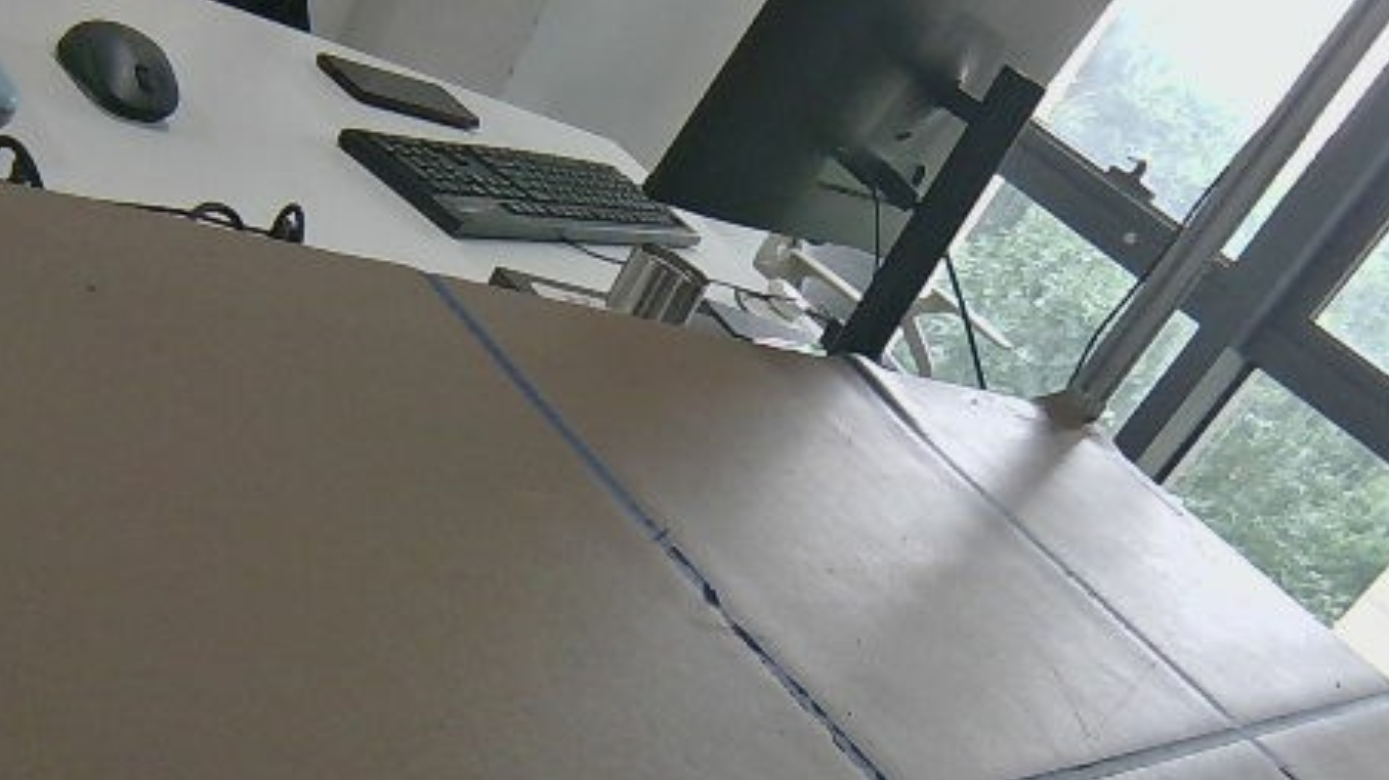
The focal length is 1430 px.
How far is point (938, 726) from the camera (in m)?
0.661
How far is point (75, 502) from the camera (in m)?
0.450
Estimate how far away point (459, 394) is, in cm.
67.0
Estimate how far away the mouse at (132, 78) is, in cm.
95.3
